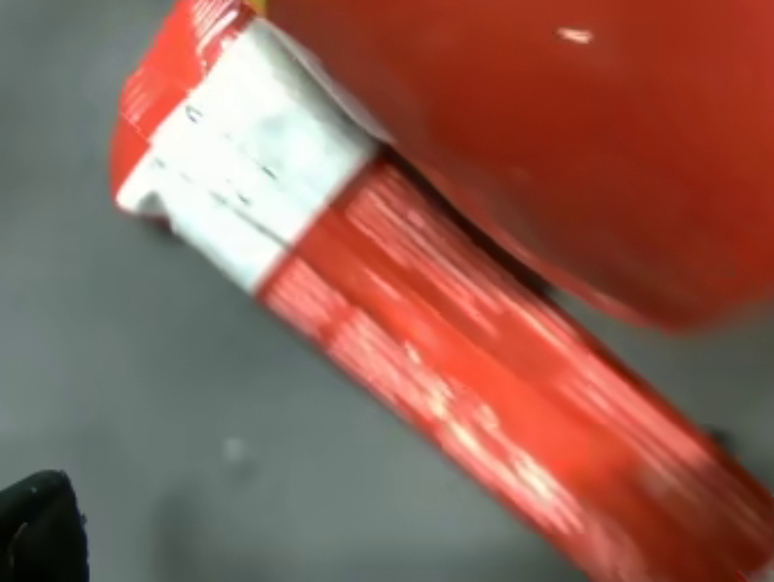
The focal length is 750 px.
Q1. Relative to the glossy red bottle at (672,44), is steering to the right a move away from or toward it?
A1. toward

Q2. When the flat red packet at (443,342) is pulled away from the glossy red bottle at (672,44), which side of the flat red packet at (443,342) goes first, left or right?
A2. left

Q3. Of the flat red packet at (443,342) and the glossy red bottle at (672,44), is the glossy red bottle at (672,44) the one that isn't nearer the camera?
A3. no

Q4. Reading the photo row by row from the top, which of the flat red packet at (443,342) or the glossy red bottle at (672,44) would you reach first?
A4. the glossy red bottle

